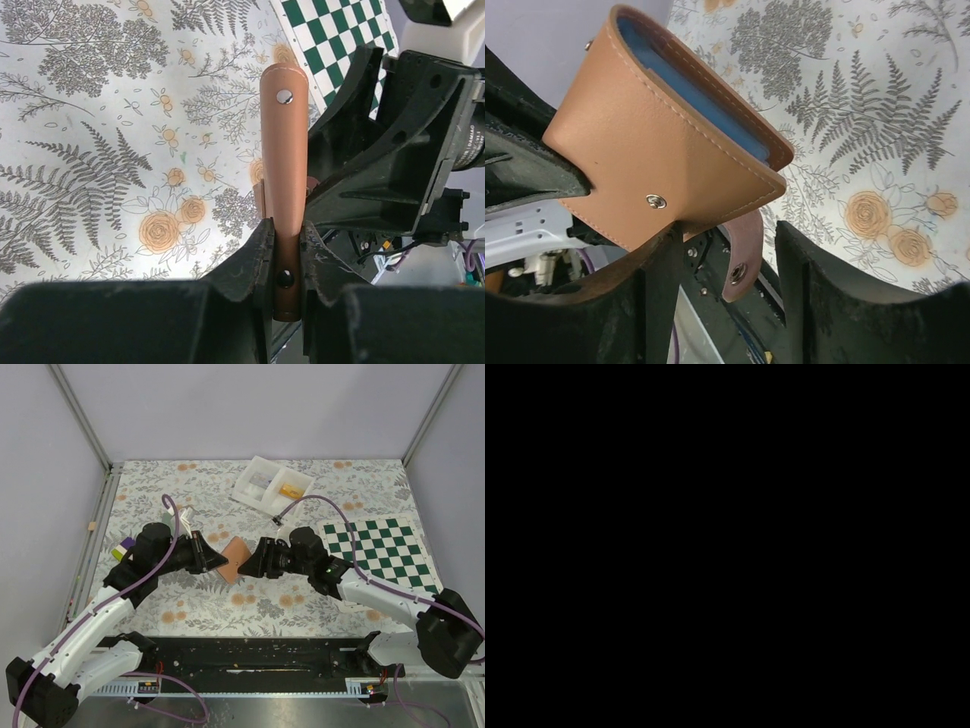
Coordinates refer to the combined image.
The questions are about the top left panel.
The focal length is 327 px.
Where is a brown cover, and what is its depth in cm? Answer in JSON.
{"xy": [283, 152], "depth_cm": 13.1}
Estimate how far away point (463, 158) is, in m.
0.21
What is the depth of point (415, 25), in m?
0.19
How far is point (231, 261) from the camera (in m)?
0.09
